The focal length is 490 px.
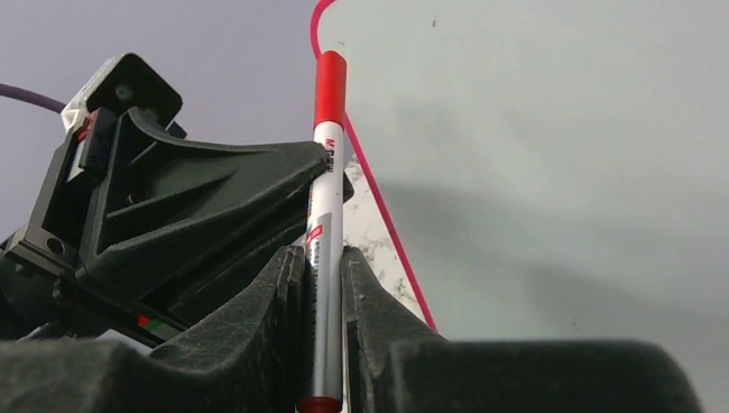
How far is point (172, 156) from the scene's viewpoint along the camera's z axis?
0.189 meters

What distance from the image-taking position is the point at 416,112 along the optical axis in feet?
0.865

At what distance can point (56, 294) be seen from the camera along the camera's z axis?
6.01 inches

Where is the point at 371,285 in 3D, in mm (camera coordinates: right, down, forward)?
(2, 18, 112)

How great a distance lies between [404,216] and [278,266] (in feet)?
0.613

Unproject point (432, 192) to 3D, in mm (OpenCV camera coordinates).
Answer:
(38, -8, 279)

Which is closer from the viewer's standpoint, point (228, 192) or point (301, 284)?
point (301, 284)

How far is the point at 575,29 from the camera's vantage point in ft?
0.634

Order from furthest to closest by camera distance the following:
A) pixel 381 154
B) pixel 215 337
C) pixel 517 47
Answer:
pixel 381 154, pixel 517 47, pixel 215 337

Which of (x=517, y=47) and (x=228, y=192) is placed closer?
(x=228, y=192)

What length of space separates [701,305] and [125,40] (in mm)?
665

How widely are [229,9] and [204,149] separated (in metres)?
0.574

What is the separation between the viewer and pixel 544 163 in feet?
0.742

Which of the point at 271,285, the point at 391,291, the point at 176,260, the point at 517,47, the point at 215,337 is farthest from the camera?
the point at 391,291

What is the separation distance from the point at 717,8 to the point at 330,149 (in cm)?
13.5

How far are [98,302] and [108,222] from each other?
1.08 inches

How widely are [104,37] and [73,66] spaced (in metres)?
0.055

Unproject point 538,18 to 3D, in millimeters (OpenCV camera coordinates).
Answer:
(72, -77, 201)

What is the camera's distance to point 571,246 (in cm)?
23.4

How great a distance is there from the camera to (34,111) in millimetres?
581

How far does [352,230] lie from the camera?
638 mm

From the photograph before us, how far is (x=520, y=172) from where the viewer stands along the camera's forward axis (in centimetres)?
23.6
